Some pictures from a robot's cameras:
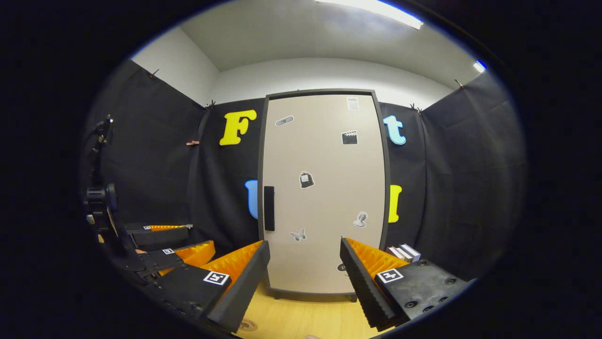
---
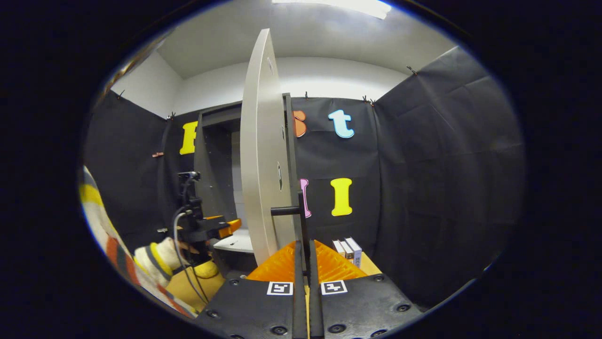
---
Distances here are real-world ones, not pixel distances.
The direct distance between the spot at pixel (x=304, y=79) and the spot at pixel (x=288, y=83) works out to 0.161 m.
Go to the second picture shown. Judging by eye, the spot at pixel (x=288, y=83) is 1.148 m from the camera.
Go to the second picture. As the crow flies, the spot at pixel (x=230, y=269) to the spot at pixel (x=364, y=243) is 0.847 m.
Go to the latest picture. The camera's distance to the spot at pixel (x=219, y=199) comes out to 0.482 m.
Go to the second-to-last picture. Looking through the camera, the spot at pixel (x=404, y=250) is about 0.410 m away.
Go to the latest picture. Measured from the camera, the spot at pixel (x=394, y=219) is 0.761 m away.
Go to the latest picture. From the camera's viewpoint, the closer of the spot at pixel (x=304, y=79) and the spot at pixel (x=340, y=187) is the spot at pixel (x=340, y=187).
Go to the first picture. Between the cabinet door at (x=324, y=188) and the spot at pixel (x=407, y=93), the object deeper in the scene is the spot at pixel (x=407, y=93).
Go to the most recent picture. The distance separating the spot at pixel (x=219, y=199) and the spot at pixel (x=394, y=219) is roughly 0.936 m.
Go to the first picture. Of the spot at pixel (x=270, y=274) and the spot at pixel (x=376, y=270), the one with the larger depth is the spot at pixel (x=270, y=274).
